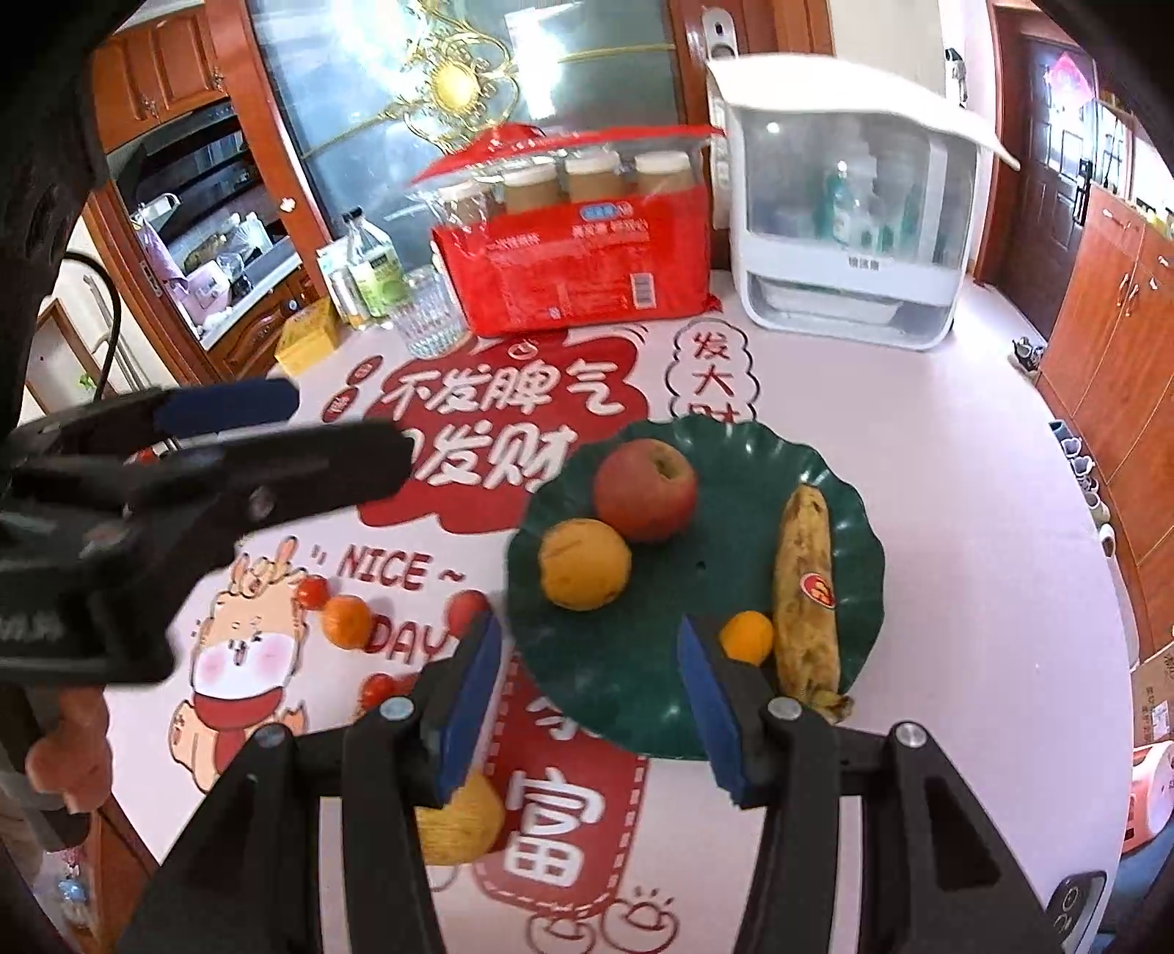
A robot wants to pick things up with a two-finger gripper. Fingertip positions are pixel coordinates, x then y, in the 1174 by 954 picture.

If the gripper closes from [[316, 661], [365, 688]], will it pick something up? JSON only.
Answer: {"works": false, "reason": "misses"}

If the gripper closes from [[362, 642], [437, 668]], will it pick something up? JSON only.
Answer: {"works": false, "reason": "finger_hits_object"}

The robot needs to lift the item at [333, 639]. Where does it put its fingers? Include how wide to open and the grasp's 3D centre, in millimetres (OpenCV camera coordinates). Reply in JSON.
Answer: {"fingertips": [[338, 663], [378, 595]], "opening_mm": 61, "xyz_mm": [-169, 91, 289]}

